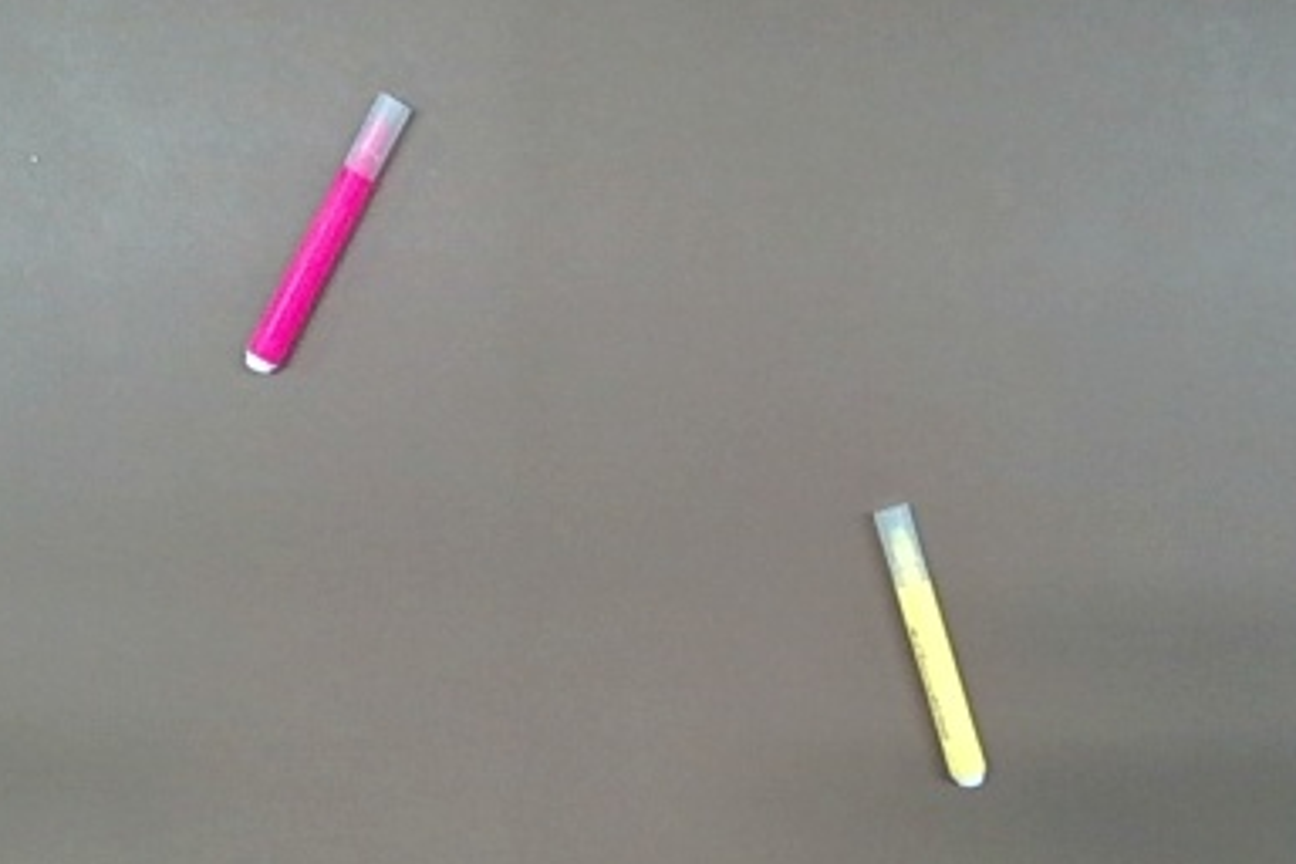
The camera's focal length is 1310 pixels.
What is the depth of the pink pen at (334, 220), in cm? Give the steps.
Real span ≈ 13.4 cm
Endpoints: (257, 372), (397, 99)
Span in the image = √((397 - 257)² + (372 - 99)²) = 307 px
Depth = focal length × real span / span in the image = 1310 × 13.4 / 307 = 57.2 cm
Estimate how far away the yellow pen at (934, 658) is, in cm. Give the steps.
Real span ≈ 13.1 cm
Endpoints: (891, 509), (972, 784)
Span in the image = √((972 - 891)² + (784 - 509)²) = 287 px
Depth = focal length × real span / span in the image = 1310 × 13.1 / 287 = 59.8 cm
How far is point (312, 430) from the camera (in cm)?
59.2
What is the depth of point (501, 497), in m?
0.591
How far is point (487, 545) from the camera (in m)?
0.595
